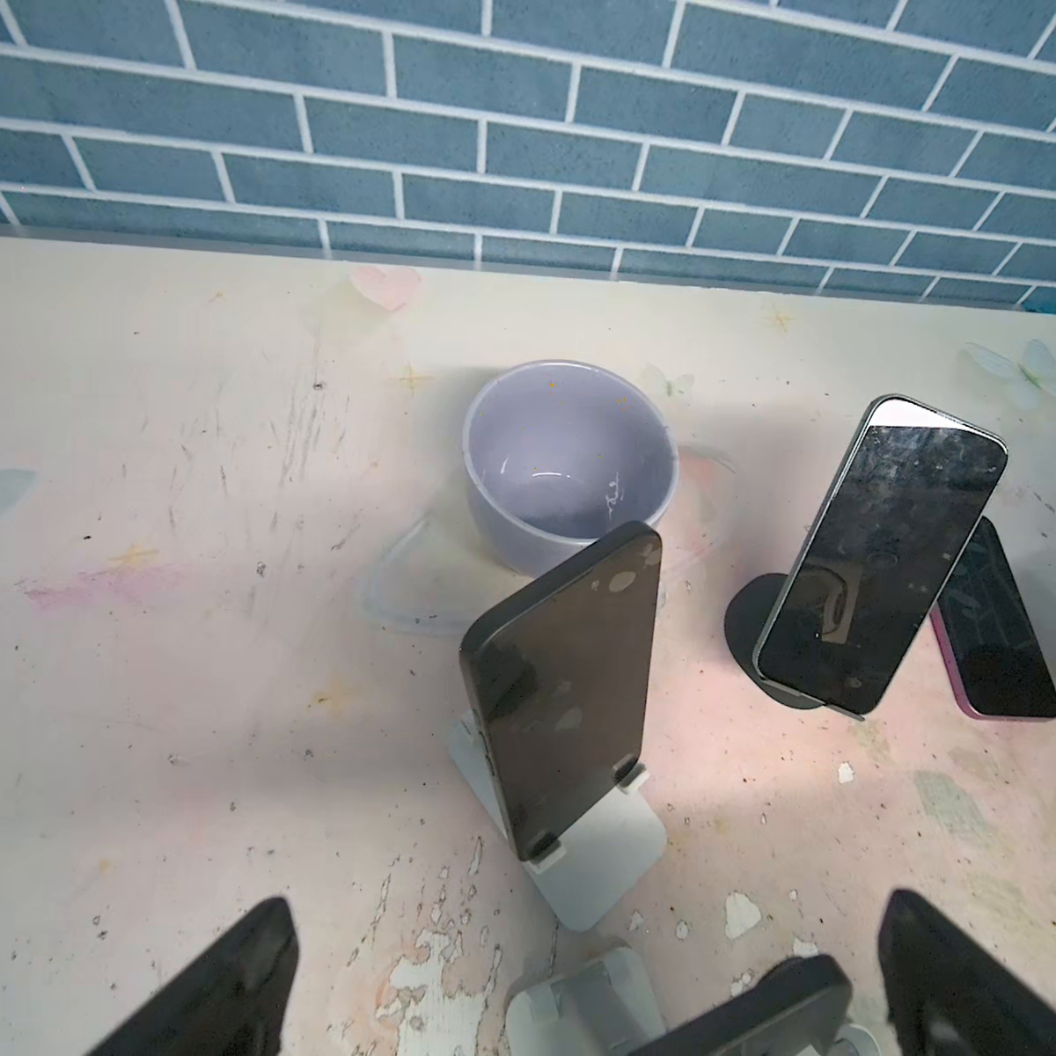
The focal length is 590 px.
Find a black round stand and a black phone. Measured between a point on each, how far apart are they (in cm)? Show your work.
Black round stand: at (750, 606), depth: about 38.2 cm
Black phone: at (920, 471), depth: about 28.7 cm
Difference in the image plane: about 8.7 cm
Depth difference = 38.2 - 28.7 = 9.5 cm
Distance = sqrt(difference in the image plane^2 + depth difference^2) = sqrt(8.7^2 + 9.5^2) = 12.9 cm
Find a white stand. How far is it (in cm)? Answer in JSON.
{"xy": [585, 874], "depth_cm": 28.5}
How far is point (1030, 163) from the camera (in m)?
0.52
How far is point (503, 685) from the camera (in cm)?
17.0
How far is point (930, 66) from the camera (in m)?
0.44
